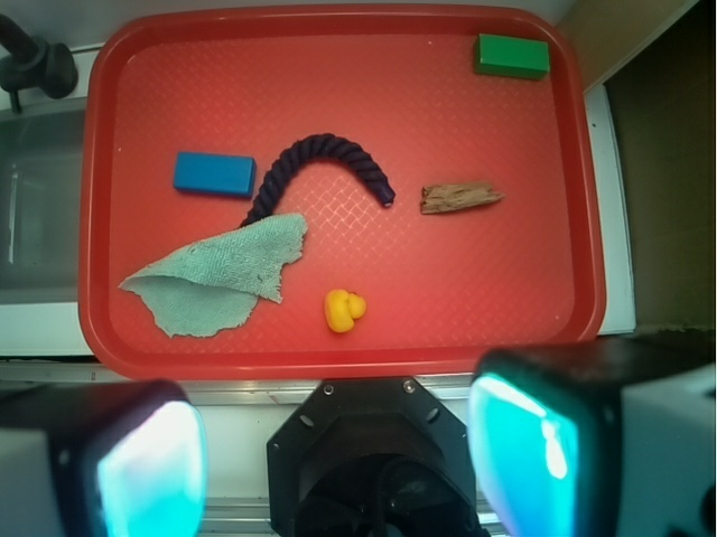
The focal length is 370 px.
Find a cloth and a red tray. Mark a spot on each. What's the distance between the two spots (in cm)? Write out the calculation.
Cloth: at (224, 274), depth ~ 29.2 cm
Red tray: at (336, 67), depth ~ 31.9 cm
Gap in the image plane ~ 20.3 cm
Depth gap = 31.9 - 29.2 = 2.7 cm
Straight-line distance = sqrt(gap in the image plane**2 + depth gap**2) = sqrt(20.3**2 + 2.7**2) = 20.5 cm
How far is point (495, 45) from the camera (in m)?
0.311
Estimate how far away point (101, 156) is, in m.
0.303
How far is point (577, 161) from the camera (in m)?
0.304
